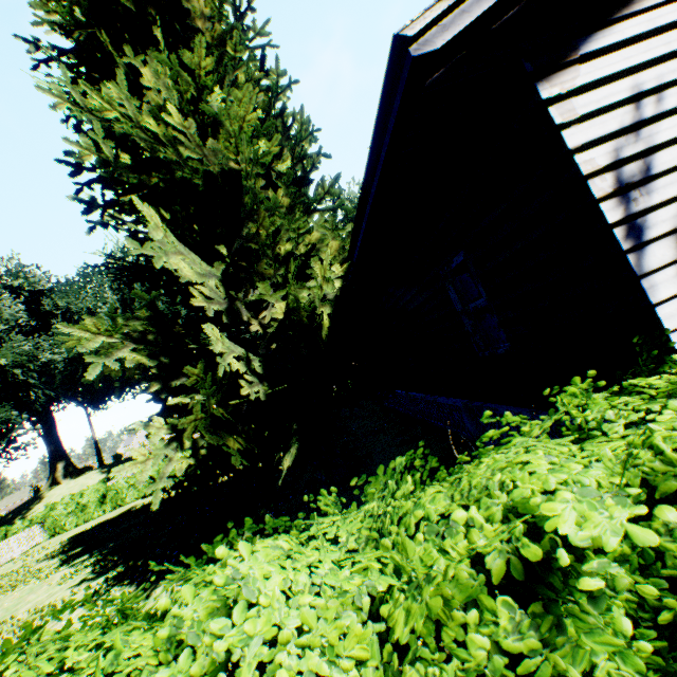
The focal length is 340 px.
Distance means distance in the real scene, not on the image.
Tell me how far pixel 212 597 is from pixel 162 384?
5.86 metres

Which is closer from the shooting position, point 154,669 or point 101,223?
point 154,669

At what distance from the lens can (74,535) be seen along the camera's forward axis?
2075 centimetres

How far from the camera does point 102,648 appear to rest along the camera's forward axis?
156cm

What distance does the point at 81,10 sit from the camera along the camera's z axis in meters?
8.21

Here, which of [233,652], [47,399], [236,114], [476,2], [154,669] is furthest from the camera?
[47,399]

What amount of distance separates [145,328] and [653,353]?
746 cm

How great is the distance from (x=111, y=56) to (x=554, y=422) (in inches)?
511

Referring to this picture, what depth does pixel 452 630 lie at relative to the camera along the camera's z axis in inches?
40.8

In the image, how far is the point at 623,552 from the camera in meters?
1.13

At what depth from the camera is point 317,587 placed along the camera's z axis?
1.27 m

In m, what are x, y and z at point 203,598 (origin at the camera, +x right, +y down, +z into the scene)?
(-0.54, 1.03, 1.34)

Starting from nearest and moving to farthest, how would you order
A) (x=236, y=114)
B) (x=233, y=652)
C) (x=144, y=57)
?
(x=233, y=652)
(x=236, y=114)
(x=144, y=57)

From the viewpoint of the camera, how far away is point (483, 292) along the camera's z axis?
15.7 ft

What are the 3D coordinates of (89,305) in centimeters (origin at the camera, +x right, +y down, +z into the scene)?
(-3608, -483, 4903)

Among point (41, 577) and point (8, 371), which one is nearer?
point (41, 577)

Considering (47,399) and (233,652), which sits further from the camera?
(47,399)

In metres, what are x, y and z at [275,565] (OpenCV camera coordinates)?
(-0.25, 0.89, 1.33)

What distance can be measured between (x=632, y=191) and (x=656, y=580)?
2.90m

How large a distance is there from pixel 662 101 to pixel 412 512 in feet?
13.0

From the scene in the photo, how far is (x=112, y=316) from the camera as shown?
6.81m

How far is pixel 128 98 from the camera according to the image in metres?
6.33

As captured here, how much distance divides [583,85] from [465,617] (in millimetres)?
3883
